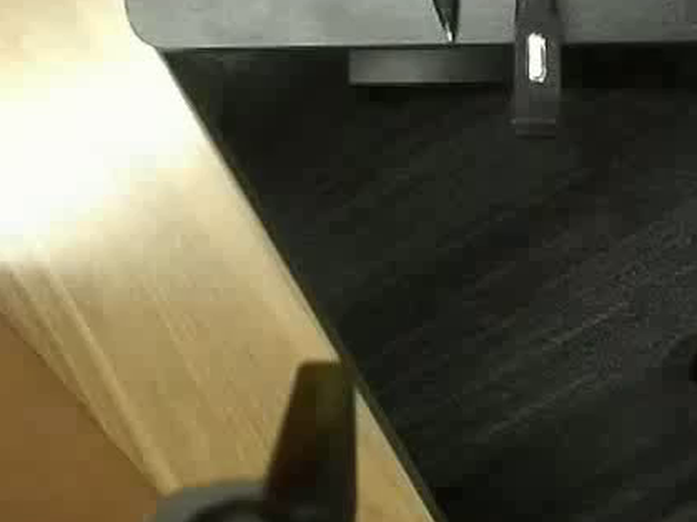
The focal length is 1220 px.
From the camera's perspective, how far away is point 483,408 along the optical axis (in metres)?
1.39

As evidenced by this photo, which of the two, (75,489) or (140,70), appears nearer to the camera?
(75,489)

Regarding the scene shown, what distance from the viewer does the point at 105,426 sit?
660 millimetres

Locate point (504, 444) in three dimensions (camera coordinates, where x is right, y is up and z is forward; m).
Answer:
(0.179, -0.210, 1.386)

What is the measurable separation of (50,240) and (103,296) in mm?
41

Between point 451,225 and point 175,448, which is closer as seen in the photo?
point 175,448

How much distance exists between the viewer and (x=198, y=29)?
56.5cm

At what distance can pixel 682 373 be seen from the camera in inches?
53.24

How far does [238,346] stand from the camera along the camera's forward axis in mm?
645

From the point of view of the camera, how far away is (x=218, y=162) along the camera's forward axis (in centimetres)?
64.1

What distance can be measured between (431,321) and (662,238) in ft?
0.91

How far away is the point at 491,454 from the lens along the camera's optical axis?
4.556 feet

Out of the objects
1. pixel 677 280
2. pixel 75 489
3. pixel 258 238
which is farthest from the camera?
pixel 677 280

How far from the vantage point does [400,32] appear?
0.55 metres

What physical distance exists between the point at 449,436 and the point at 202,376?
2.565 feet

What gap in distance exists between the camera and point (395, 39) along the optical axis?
0.55 m

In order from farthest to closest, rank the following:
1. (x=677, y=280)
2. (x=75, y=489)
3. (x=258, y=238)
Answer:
(x=677, y=280) > (x=258, y=238) > (x=75, y=489)

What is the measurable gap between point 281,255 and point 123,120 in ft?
0.35

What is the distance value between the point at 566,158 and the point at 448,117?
142mm

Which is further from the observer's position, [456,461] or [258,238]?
[456,461]

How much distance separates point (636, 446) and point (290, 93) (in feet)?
1.85

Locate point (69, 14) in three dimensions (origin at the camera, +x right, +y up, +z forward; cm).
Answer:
(-14.4, 12.9, 64.7)

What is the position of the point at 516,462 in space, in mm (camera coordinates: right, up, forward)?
(193, -231, 1385)
